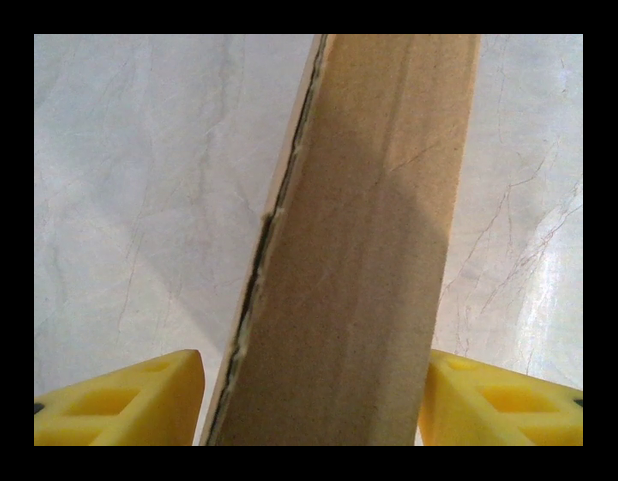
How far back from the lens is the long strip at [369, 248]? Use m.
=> approximately 0.073 m
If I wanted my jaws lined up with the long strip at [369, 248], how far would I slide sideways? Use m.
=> 0.013 m right
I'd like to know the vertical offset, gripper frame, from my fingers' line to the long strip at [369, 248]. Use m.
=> 0.039 m up
